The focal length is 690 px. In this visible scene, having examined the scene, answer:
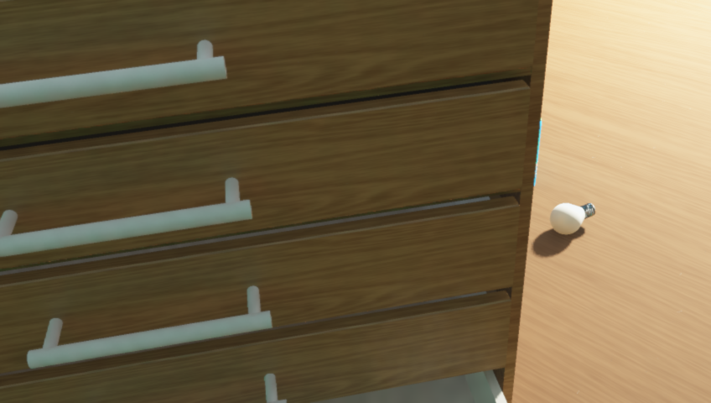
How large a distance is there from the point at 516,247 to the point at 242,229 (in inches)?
7.45

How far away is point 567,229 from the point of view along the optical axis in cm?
82.0

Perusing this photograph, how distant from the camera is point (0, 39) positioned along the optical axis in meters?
0.34

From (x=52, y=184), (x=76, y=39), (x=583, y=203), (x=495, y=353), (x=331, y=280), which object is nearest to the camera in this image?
(x=76, y=39)

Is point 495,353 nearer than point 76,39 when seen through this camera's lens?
No

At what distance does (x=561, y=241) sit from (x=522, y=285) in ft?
1.09

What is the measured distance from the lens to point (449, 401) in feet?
2.08

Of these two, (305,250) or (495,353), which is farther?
(495,353)

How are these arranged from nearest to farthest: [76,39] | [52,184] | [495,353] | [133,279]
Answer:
[76,39] → [52,184] → [133,279] → [495,353]

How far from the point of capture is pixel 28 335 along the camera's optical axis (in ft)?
1.48

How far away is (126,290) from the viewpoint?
44.5cm

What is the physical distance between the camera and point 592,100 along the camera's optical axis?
1.12 metres

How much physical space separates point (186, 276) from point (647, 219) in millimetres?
621

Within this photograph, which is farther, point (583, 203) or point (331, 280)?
point (583, 203)

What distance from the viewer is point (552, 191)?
91.4cm

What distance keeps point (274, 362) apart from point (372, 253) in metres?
0.12

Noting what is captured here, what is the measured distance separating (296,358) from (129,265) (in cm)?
14.2

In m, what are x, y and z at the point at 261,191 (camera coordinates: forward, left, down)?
(0.421, 0.057, -0.006)

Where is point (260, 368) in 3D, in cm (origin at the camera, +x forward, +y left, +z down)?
(50.5, 6.9, 12.1)

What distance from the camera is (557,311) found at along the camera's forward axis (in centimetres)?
73.4

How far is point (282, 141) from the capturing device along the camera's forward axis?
15.92 inches

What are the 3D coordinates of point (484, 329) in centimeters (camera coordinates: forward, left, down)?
(52.4, -9.7, 9.7)

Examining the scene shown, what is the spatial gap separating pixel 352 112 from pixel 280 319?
6.45 inches
